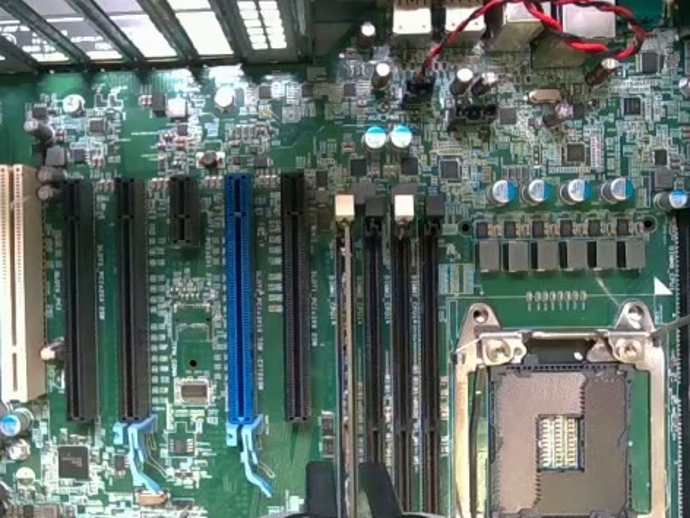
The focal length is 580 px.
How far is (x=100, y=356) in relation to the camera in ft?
0.695

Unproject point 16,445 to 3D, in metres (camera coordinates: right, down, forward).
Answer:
(-0.125, 0.071, 0.209)

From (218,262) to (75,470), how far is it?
9.7 cm

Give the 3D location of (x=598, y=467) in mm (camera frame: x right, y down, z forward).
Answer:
(93, 76, 215)

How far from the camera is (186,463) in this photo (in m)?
0.213

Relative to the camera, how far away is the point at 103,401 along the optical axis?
212 mm

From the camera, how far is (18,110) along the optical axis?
8.36 inches

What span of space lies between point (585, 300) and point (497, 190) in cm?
5.2

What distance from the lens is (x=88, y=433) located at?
0.212m

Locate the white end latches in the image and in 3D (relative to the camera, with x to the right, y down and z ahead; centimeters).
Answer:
(342, 205), at (-0.1, -1.8, 19.7)

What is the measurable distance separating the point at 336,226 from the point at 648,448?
14.0 centimetres

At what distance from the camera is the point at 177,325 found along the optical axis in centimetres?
21.4

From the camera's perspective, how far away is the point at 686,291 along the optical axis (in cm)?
21.5

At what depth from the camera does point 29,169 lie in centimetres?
20.1

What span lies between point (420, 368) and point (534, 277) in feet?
0.176
